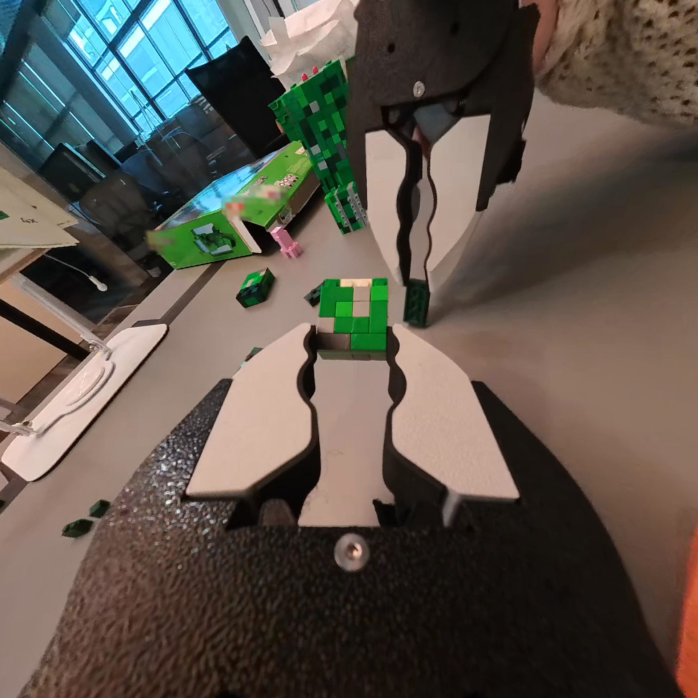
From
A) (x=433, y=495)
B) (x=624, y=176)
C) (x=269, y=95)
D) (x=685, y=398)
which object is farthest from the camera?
(x=269, y=95)

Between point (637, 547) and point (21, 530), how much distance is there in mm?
447

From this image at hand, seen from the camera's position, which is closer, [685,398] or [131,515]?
[131,515]

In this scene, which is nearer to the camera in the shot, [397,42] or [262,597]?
[262,597]

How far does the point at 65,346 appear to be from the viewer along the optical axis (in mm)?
1229

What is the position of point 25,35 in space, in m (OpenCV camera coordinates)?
(-4.141, -4.016, 3.750)

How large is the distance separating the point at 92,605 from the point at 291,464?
1.48 inches

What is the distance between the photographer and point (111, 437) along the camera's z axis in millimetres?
304

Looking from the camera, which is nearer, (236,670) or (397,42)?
(236,670)

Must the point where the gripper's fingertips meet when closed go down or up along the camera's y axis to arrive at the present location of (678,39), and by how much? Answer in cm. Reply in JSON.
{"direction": "up", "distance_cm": 14.1}

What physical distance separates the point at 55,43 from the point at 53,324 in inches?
156.76

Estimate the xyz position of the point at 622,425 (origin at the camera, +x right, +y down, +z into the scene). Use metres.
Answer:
(0.120, 0.033, 0.128)

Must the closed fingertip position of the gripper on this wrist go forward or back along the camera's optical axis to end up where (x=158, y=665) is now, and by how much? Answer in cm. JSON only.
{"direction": "back", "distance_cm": 10.6}

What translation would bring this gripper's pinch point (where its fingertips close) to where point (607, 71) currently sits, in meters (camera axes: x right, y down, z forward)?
(0.141, -0.142, 0.016)

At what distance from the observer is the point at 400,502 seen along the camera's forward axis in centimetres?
14.6

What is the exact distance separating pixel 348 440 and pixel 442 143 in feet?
0.563

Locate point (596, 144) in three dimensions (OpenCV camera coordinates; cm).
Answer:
(22.2, -18.3, 26.2)

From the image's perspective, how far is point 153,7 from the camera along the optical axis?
3526 millimetres

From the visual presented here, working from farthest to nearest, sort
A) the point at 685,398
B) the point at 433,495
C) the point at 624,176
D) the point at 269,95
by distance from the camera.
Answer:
the point at 269,95 > the point at 624,176 > the point at 685,398 > the point at 433,495

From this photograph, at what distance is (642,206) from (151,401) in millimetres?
454

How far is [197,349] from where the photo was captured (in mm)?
347

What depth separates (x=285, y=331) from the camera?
290mm

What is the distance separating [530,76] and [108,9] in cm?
615.6

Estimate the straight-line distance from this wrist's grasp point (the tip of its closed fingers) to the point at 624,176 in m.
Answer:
0.255

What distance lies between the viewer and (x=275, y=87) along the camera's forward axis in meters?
1.340

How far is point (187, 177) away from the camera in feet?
10.662

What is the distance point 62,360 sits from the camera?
2999 mm
